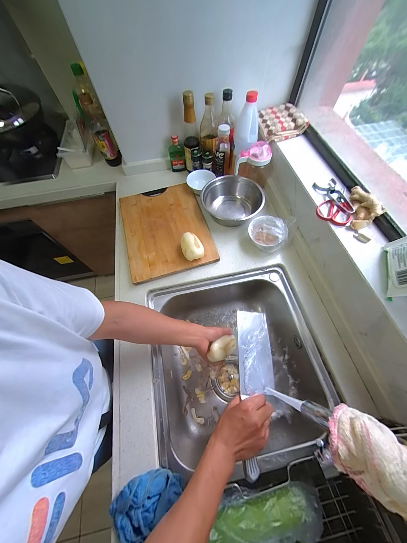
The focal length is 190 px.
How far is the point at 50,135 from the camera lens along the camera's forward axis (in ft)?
3.037

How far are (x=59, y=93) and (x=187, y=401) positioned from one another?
153.3 cm

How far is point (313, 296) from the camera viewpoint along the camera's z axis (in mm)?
552

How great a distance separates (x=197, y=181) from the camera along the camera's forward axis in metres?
0.749

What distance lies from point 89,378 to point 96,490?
1333 millimetres

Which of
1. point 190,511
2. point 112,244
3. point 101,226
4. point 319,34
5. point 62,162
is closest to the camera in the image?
point 190,511

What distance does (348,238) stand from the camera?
46.6 centimetres

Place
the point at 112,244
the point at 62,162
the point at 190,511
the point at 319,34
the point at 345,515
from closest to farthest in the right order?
the point at 190,511
the point at 345,515
the point at 319,34
the point at 62,162
the point at 112,244

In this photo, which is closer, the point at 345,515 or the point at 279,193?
the point at 345,515

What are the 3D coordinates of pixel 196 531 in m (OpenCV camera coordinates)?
(-0.010, 0.346, 0.249)

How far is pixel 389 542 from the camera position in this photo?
0.354m

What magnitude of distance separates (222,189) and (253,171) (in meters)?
0.127

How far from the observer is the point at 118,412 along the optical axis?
0.433 metres

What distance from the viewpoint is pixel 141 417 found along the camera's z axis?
427 mm

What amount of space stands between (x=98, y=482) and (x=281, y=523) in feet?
3.949

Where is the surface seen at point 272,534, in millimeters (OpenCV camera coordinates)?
(133, 504, 359)

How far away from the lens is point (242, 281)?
60.2 centimetres

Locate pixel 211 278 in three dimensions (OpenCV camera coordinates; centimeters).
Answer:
(2.4, 2.2, 59.2)

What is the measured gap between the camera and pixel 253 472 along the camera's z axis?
1.074ft

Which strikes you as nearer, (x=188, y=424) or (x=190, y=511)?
(x=190, y=511)

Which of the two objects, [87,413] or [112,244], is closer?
[87,413]

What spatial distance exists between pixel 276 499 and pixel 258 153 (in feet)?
2.960

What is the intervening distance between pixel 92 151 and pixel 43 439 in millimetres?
1208
